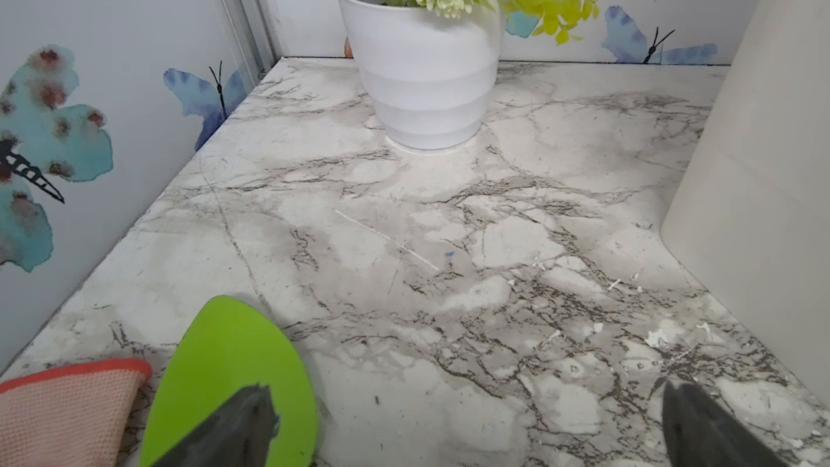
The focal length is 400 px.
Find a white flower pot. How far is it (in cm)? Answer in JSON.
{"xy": [424, 81], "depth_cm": 27.7}
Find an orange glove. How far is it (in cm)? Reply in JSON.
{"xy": [52, 422], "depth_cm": 17.4}
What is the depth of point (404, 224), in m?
0.273
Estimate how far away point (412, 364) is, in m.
0.205
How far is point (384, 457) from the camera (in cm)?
17.6
